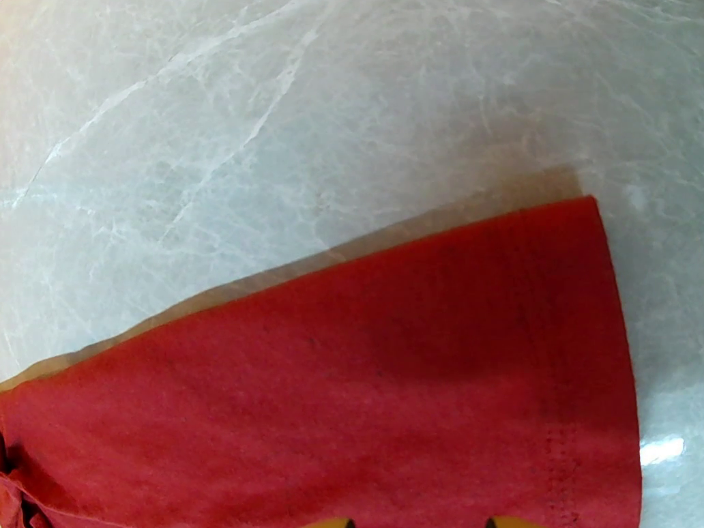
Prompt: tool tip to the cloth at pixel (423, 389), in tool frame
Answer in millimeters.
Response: right by 4 millimeters, then up by 3 millimeters, then forward by 41 millimeters

